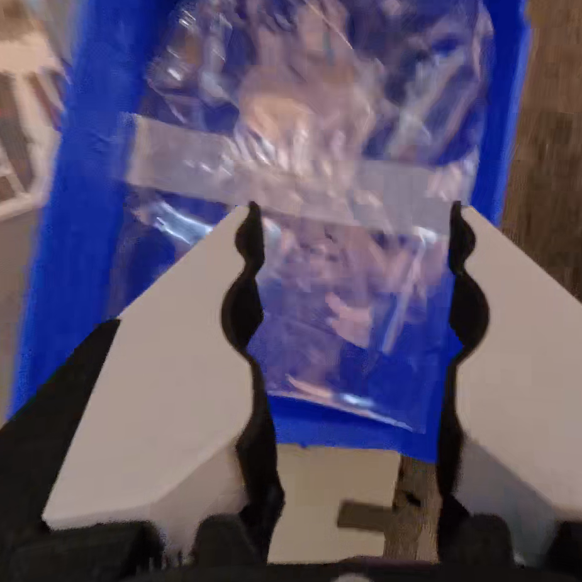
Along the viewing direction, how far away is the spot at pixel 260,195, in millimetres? ~308mm.
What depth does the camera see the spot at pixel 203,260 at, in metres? ~0.109m.
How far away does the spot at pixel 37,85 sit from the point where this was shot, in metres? ~0.311m.
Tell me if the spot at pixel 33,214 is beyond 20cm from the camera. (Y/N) Y.
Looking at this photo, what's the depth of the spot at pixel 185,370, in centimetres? ~8.5cm.
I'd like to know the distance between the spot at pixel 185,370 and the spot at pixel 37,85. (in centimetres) ~29.3cm.
